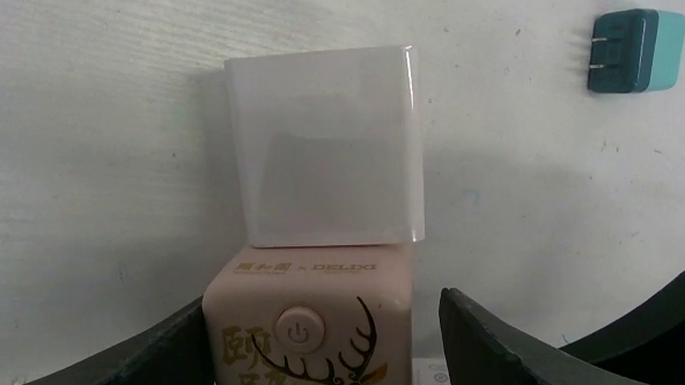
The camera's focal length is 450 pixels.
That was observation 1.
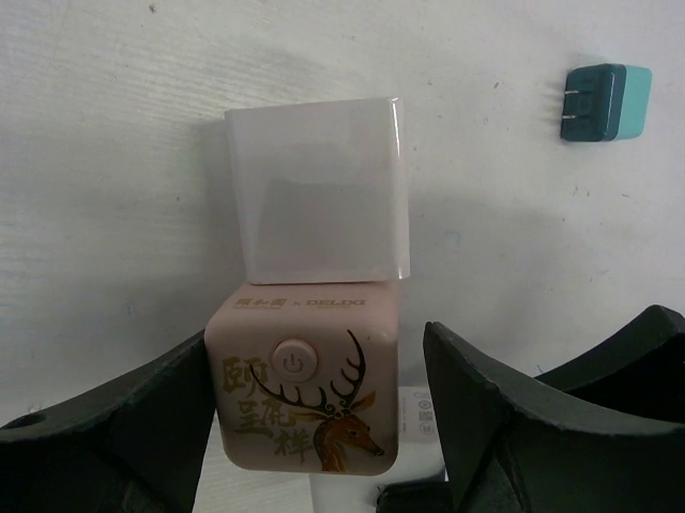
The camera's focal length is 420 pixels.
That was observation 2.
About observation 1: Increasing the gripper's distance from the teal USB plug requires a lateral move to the left.
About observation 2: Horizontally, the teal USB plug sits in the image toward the right.
